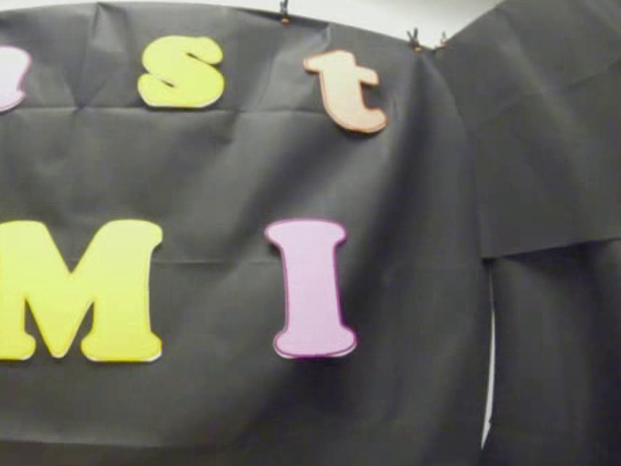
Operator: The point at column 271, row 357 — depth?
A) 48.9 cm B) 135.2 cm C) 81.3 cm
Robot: C
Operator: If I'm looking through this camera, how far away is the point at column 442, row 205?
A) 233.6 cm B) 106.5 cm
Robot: B
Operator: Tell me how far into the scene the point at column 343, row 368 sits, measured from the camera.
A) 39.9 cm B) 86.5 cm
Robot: B
